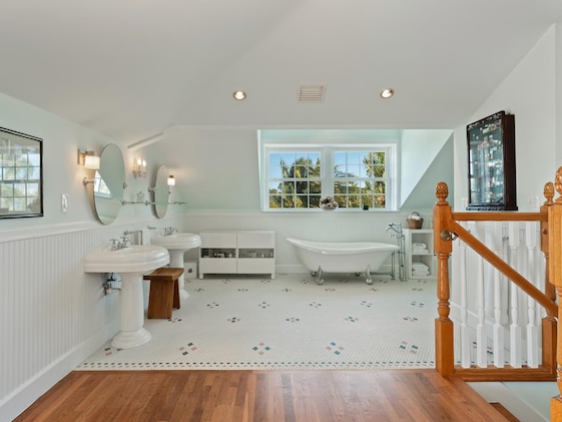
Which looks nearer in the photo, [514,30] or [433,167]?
[514,30]

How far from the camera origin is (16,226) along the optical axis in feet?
5.94

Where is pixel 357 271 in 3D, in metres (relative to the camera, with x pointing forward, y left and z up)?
(4.70, -1.09, -0.87)

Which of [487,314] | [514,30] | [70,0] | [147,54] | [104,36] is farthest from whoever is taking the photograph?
[487,314]

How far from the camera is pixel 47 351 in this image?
204 centimetres

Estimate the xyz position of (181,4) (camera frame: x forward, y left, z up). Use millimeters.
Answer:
(1726, 534, 1109)

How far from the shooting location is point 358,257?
4631 millimetres

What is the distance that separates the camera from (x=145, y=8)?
1640 mm

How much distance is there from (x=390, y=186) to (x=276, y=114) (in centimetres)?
319

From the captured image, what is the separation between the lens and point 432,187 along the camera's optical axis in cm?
511

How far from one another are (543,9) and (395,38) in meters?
0.93

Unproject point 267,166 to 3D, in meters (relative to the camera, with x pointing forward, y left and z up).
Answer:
(5.56, 0.23, 0.76)

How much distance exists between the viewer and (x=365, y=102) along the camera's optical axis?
303 cm

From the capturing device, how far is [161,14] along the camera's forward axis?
173cm

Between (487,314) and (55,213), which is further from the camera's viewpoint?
(487,314)

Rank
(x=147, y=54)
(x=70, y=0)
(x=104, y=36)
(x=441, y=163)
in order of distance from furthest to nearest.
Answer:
(x=441, y=163) > (x=147, y=54) > (x=104, y=36) > (x=70, y=0)

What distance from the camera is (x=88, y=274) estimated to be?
2511 mm

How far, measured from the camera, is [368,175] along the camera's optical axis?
5.65 meters

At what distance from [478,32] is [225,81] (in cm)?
196

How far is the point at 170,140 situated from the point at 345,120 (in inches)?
92.4

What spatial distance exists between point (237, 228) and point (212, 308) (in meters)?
2.00

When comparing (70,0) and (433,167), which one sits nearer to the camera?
(70,0)

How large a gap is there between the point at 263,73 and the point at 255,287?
2908 millimetres
